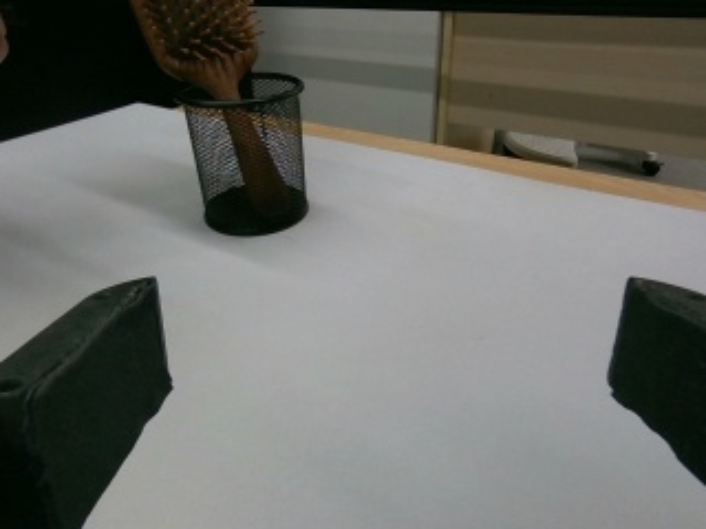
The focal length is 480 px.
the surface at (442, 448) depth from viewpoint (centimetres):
20
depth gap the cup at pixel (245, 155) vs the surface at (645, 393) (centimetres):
23
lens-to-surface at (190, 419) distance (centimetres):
21
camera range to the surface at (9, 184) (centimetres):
45
